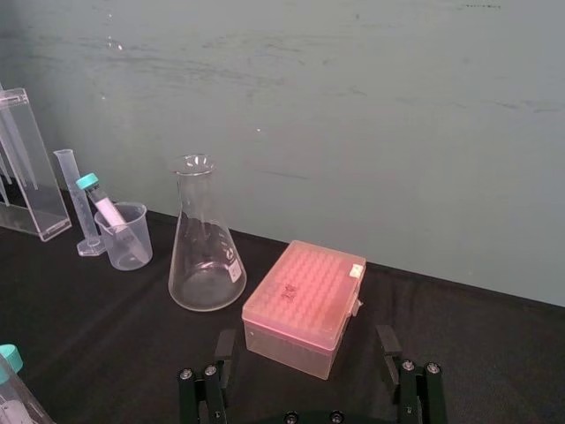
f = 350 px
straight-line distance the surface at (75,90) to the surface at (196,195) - 29.6 in
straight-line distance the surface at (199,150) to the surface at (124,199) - 13.0 in
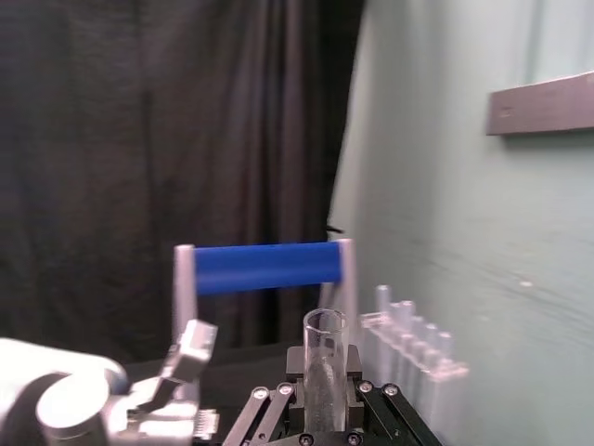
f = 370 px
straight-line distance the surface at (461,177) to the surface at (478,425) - 21.9 in
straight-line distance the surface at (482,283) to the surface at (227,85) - 34.6 in
